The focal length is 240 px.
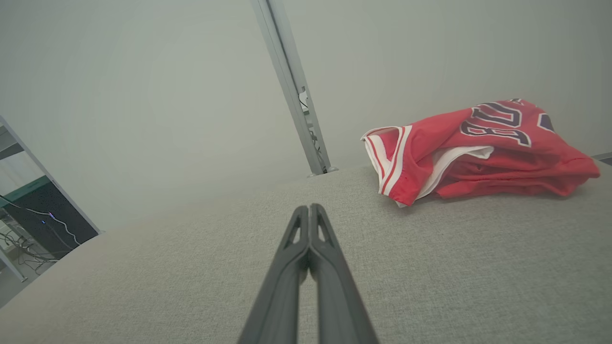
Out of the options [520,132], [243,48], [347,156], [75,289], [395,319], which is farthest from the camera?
[347,156]

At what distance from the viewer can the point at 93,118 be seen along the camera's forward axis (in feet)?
2.387

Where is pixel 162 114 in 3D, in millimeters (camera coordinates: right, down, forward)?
(-438, -175, 716)

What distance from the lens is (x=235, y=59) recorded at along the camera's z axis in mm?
635

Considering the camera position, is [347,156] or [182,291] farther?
[347,156]

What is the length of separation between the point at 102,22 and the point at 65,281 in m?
0.643

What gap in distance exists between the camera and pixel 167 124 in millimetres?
730

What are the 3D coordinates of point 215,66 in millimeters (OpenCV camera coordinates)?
(-249, -292, 647)

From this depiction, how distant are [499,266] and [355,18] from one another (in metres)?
0.600

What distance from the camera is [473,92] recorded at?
64.0 cm

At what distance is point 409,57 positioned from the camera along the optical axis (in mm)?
609

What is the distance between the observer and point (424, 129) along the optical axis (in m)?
0.271

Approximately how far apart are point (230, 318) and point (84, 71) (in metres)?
0.841

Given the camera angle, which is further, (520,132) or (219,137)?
(219,137)

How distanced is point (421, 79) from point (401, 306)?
2.038 ft

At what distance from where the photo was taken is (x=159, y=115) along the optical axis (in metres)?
0.718

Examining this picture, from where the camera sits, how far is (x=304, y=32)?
599 millimetres

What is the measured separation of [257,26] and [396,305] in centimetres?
65.9

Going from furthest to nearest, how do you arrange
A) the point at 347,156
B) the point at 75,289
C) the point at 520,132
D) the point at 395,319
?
the point at 347,156 > the point at 75,289 > the point at 520,132 > the point at 395,319

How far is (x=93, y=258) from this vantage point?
0.482 metres

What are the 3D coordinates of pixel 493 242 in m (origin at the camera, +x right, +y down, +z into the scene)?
(0.173, 0.066, 0.213)

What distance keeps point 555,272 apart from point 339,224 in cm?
19.7
